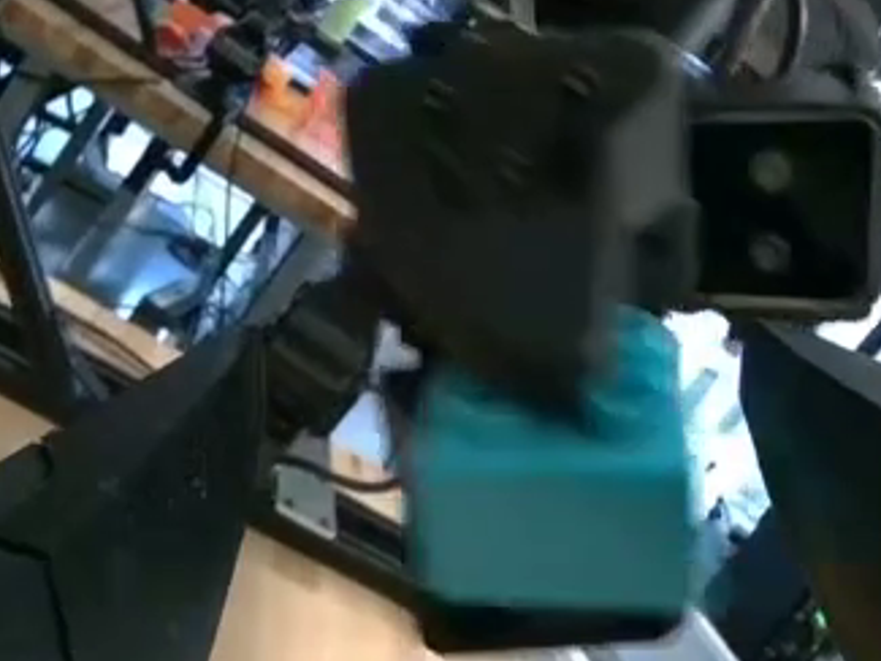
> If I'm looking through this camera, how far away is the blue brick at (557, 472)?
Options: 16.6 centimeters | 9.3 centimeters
9.3 centimeters
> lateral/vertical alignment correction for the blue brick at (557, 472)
right: 0.2 centimeters; down: 0.2 centimeters
